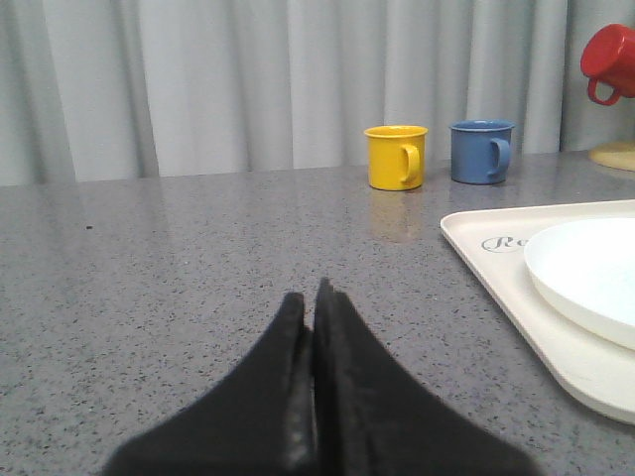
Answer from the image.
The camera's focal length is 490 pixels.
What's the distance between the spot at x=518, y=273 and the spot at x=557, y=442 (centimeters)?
16.3 cm
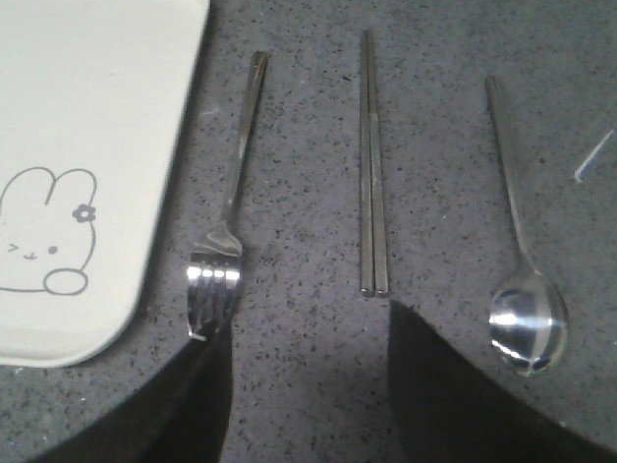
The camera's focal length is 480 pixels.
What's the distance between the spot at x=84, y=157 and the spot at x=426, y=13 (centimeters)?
24.3 cm
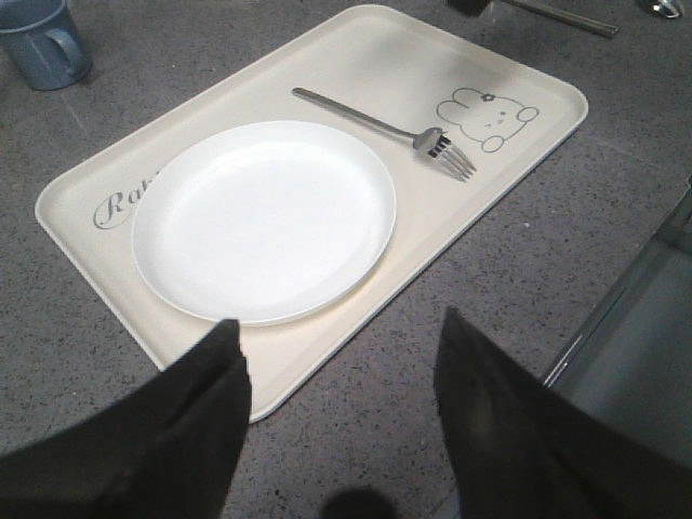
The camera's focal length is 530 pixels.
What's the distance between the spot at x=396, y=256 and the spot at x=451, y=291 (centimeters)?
4.4 cm
